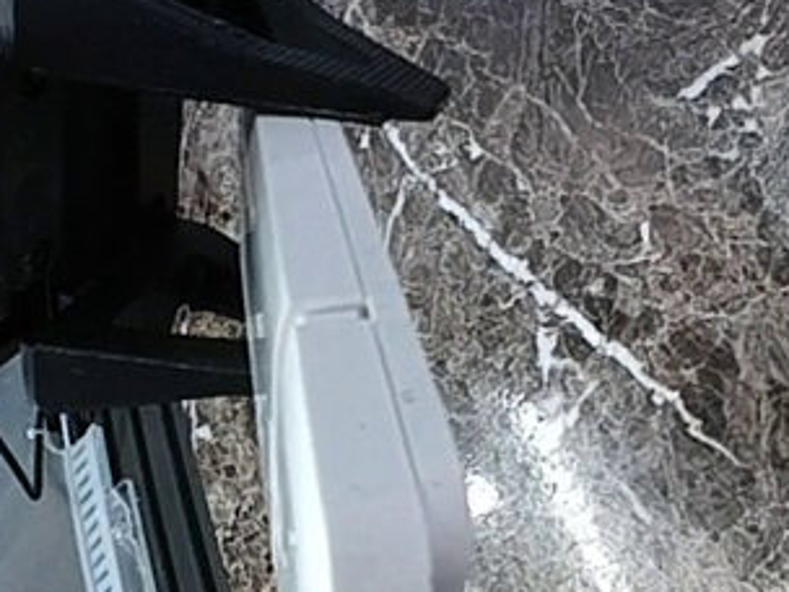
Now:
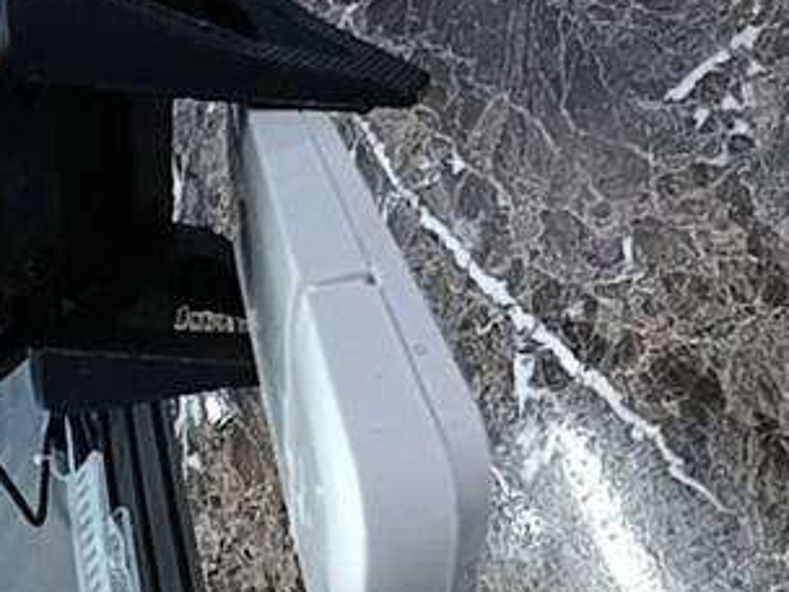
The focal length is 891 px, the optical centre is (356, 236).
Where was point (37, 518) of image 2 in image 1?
[34, 491]
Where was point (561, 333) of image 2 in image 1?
[583, 308]
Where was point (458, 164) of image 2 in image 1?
[475, 151]
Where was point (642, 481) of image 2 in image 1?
[663, 441]
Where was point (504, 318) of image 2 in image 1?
[527, 294]
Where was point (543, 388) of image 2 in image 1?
[567, 358]
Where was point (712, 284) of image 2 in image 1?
[725, 265]
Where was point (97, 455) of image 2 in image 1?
[96, 429]
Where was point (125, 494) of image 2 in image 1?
[129, 466]
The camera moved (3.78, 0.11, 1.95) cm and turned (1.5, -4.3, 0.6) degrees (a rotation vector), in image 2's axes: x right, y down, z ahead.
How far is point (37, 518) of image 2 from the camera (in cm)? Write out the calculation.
Match in image 1: (34, 491)
Lens distortion: too large to triangulate
Depth ~ 54.7 cm
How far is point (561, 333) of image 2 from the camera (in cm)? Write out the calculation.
Match in image 1: (583, 308)
Lens distortion: small
Corrected for the turn = (583, 308) rotated by (-1.5, 4.3, -0.6) degrees = (657, 331)
Parallax in x = 657 - 561 = 96 px
Pixels from centre = 657 - 356 = 301 px
Depth = (focal length * move right - pixels from centre * move ahead) / parallax = (891 * 3.78 - 301 * 1.95) / 96 = (3367.98 - 586.95) / 96 = 2781.03 / 96 = 29.0 cm
